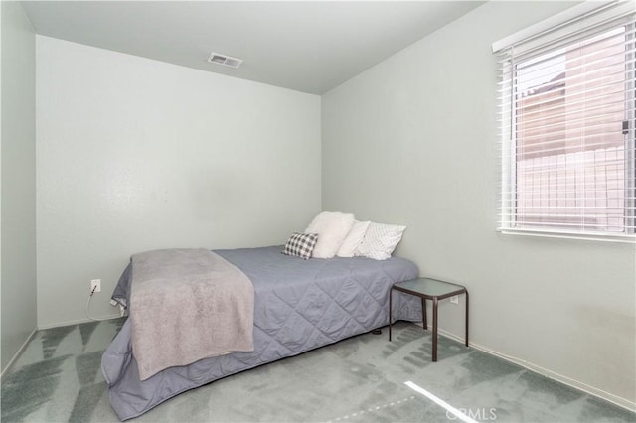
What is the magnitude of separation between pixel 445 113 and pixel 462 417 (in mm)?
2101

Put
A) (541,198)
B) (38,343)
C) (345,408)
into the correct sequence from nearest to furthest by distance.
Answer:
(345,408), (541,198), (38,343)

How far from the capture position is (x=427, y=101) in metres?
2.71

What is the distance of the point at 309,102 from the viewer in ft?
13.7

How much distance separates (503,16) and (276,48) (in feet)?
5.97

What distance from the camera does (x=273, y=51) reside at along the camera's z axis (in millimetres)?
2955

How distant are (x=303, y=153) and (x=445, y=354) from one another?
2.84 metres

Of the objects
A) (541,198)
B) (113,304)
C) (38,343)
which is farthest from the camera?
(113,304)

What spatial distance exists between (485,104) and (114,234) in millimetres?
3401

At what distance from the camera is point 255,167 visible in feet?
12.4

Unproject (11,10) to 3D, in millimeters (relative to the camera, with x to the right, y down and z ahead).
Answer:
(-2044, -1342, 2094)

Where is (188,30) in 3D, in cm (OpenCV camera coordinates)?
(-107, -150, 260)

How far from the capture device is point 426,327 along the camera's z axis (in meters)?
2.68

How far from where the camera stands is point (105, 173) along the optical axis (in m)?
2.98

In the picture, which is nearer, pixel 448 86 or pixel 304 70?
pixel 448 86

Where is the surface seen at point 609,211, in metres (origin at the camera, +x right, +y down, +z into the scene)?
(1.59, 0.00, 1.71)

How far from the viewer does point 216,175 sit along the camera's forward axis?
352 centimetres

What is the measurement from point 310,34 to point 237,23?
60cm

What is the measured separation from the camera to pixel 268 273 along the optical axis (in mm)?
2312

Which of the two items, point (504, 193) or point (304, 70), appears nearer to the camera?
point (504, 193)

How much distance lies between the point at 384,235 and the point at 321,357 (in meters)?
1.25

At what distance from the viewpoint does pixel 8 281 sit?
2.03 metres

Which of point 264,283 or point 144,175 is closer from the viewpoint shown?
point 264,283
